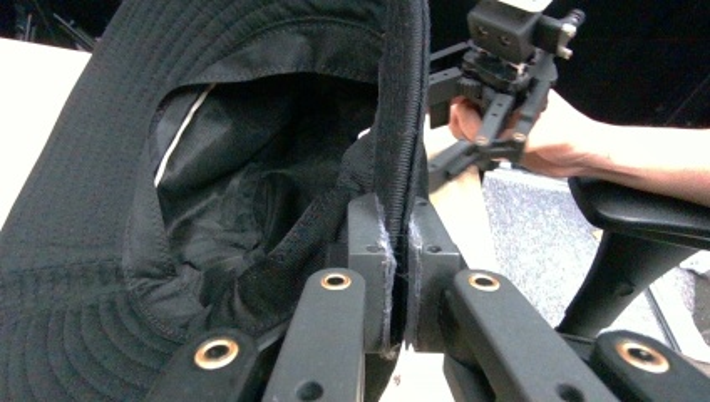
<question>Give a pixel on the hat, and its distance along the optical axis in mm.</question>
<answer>(252,168), 285 millimetres</answer>
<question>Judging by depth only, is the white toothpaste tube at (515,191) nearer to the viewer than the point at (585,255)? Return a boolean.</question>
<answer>Not in the image</answer>
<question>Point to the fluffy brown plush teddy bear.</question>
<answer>No fluffy brown plush teddy bear visible</answer>
